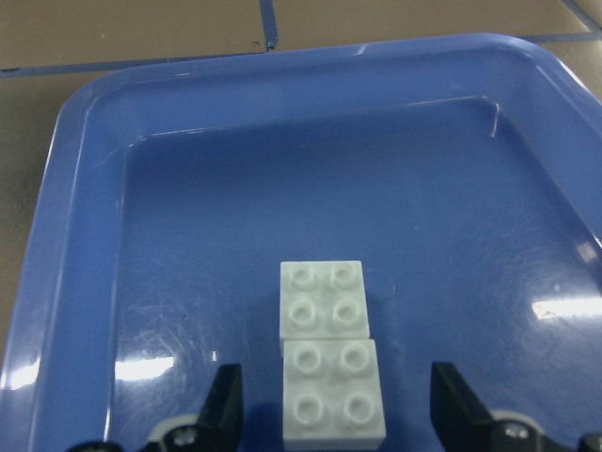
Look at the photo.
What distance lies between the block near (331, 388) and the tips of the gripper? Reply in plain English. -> The block near (331, 388) lies roughly 1.8 cm from the fingertips.
